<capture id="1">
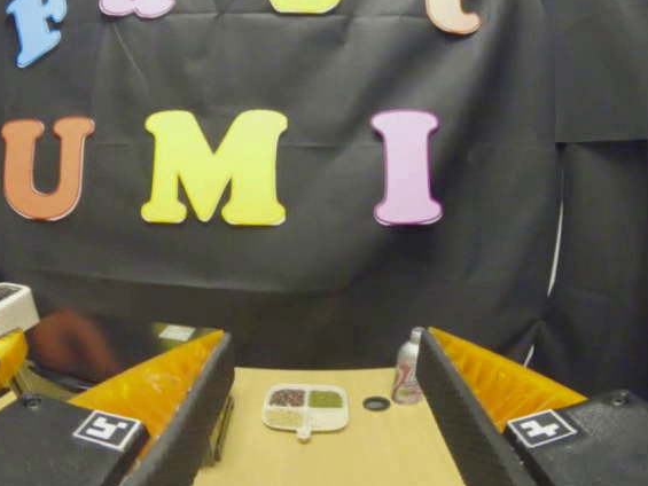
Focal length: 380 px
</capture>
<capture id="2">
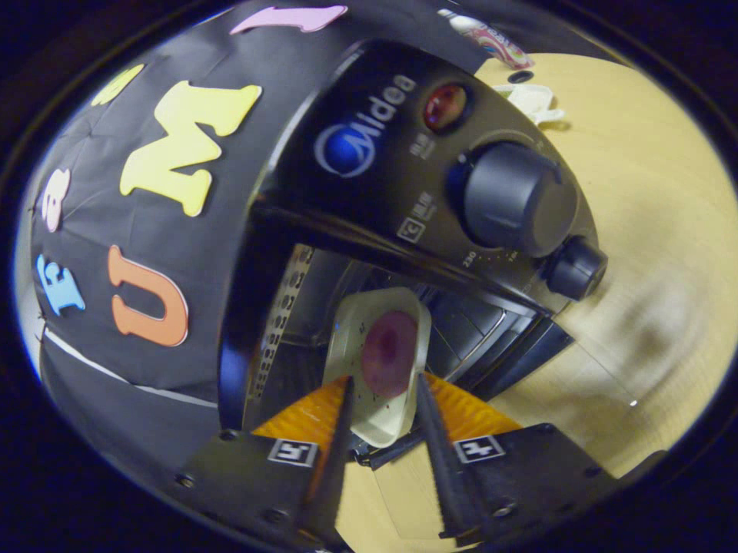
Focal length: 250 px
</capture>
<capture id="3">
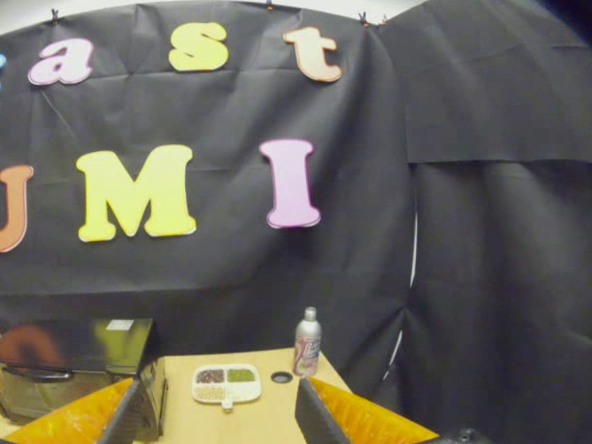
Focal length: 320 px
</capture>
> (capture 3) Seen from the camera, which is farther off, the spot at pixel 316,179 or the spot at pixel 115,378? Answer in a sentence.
Given the spot at pixel 316,179 and the spot at pixel 115,378, the farther one from the lens is the spot at pixel 316,179.
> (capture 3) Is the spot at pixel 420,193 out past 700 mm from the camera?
yes
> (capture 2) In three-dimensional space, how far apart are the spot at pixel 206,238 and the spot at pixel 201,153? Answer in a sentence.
The distance from the spot at pixel 206,238 to the spot at pixel 201,153 is 215 mm.
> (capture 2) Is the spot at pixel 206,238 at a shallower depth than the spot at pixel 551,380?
no
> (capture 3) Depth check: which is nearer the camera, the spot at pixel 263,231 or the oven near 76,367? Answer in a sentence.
Checking the spot at pixel 263,231 against the oven near 76,367, the one with less depth is the oven near 76,367.
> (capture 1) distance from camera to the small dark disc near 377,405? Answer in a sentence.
The small dark disc near 377,405 is at a depth of 661 mm.
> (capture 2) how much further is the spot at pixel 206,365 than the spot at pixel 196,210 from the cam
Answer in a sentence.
With the spot at pixel 196,210 set to zero depth, the spot at pixel 206,365 sits at 182 mm.
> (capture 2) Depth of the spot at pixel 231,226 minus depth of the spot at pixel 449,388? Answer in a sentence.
Compared with the spot at pixel 449,388, the spot at pixel 231,226 is farther from the lens by 336 mm.
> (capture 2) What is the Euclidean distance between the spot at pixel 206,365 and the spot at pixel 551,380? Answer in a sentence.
From the spot at pixel 206,365 to the spot at pixel 551,380 it is 823 mm.
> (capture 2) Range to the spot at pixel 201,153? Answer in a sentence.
The spot at pixel 201,153 lies at roughly 355 mm from the camera.
